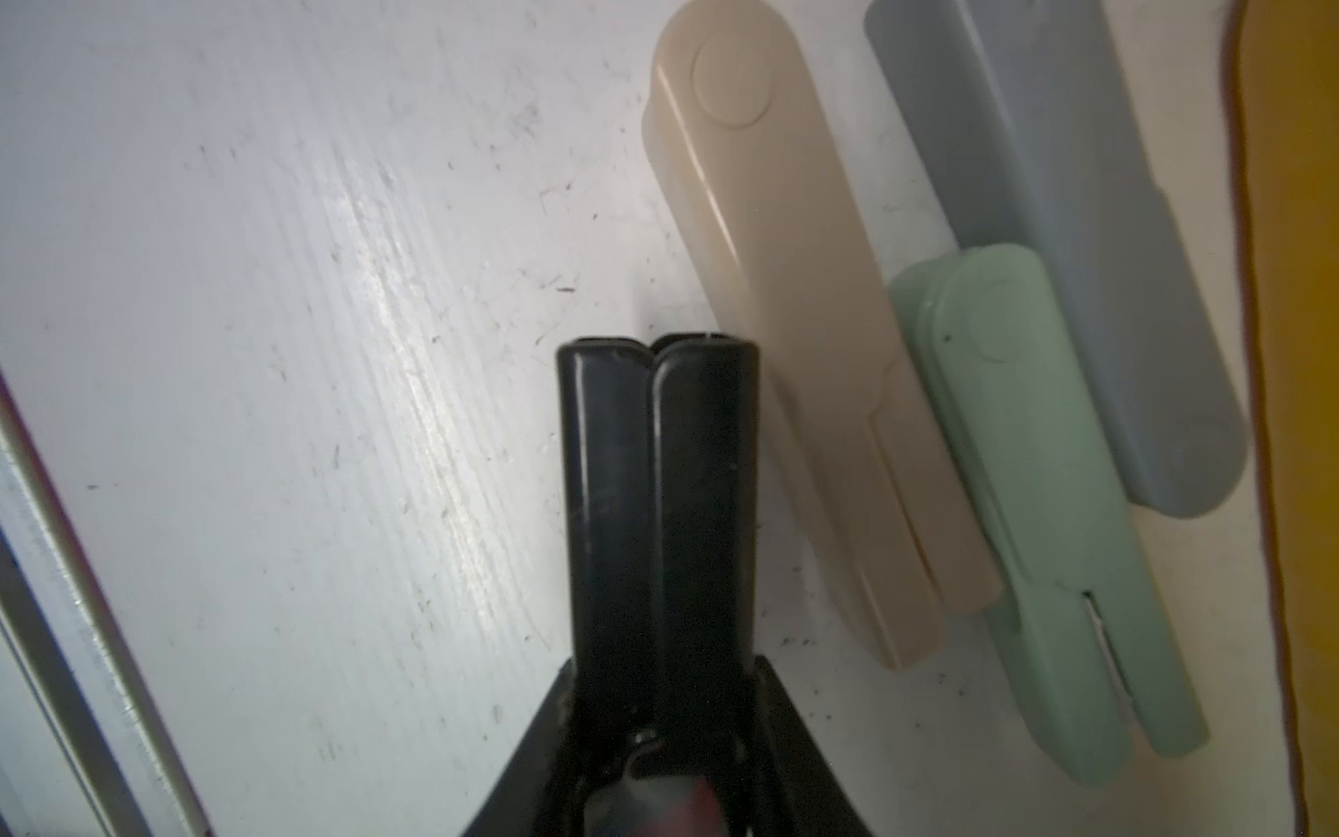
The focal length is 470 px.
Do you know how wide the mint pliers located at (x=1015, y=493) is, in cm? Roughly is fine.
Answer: 3 centimeters
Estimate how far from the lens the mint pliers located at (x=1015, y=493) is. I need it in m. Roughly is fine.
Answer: 0.11 meters
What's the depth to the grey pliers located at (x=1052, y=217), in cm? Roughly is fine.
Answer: 10 centimeters
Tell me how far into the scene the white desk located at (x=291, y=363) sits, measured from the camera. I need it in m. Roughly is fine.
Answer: 0.11 meters
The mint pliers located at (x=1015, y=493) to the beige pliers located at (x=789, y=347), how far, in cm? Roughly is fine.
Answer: 6 centimeters
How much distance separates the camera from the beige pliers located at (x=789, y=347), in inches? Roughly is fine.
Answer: 4 inches
